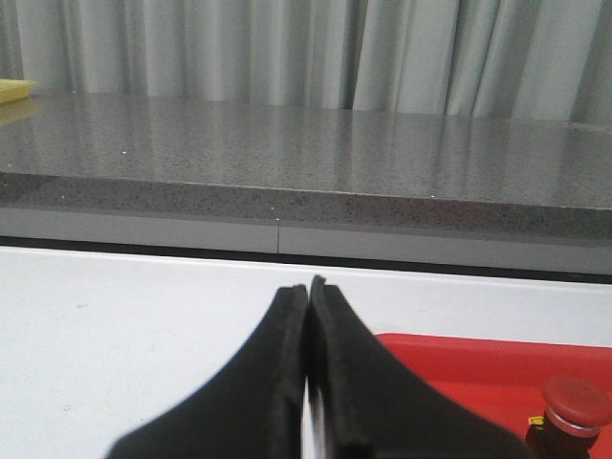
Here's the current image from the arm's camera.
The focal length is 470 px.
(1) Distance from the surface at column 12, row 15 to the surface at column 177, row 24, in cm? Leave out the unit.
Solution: 39.1
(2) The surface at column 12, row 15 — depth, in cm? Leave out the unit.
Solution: 111.6
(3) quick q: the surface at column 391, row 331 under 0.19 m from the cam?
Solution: no
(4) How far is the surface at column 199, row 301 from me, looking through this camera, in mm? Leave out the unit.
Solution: 490
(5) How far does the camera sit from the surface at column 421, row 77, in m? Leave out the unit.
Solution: 1.105
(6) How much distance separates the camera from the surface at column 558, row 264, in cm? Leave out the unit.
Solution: 56.5
